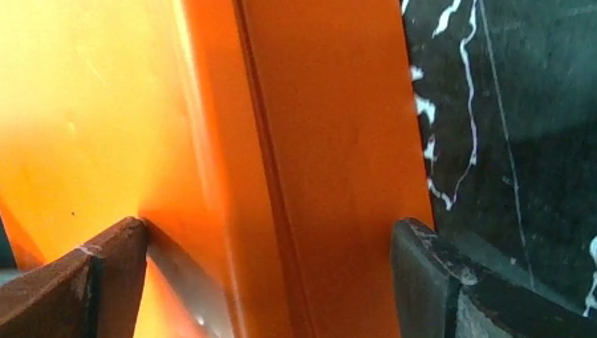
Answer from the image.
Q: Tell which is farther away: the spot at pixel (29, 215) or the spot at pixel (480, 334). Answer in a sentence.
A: The spot at pixel (29, 215) is farther.
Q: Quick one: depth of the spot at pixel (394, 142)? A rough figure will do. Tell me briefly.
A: Looks like 15 cm.
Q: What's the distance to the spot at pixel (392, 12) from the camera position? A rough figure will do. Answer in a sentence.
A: It's about 15 cm away.
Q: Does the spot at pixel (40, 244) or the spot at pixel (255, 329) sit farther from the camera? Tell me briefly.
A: The spot at pixel (40, 244).
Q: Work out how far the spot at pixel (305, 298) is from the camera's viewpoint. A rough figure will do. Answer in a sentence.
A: It's about 13 cm away.
